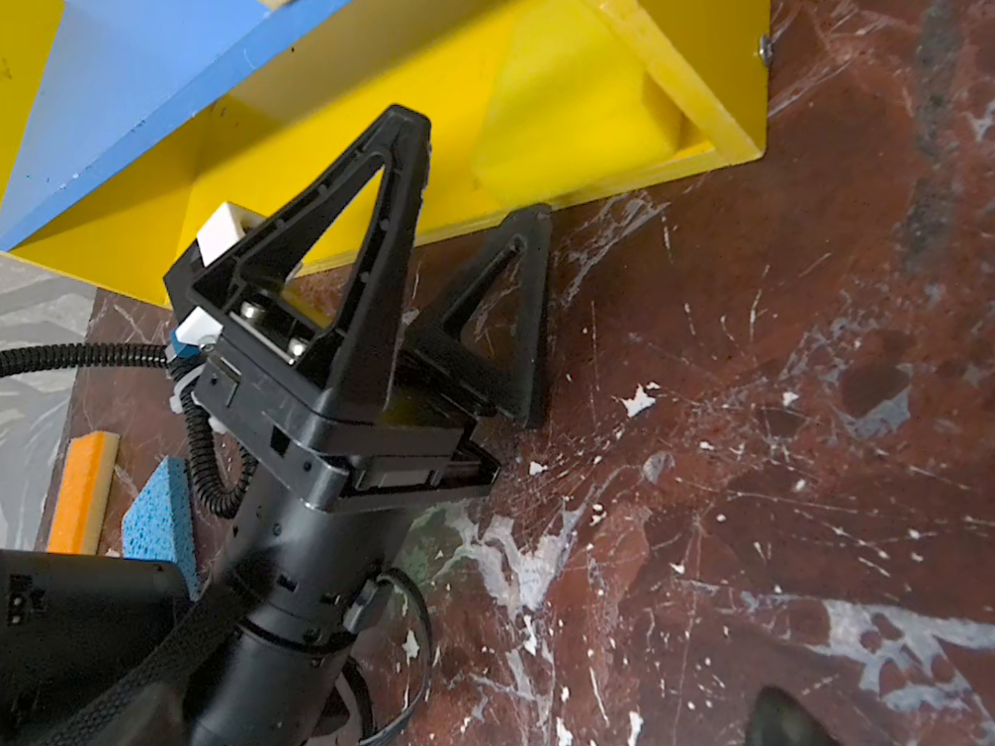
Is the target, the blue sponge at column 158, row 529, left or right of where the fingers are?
Left.
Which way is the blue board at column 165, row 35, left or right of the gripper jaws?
Left.
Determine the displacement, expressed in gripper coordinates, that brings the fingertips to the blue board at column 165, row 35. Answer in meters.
Left by 0.119 m; up by 0.066 m; forward by 0.246 m.
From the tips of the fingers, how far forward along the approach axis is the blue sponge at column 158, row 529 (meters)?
~0.297 m.
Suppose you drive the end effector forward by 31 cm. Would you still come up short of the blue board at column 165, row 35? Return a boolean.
False
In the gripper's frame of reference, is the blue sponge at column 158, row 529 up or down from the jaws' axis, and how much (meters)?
Down by 0.233 m.
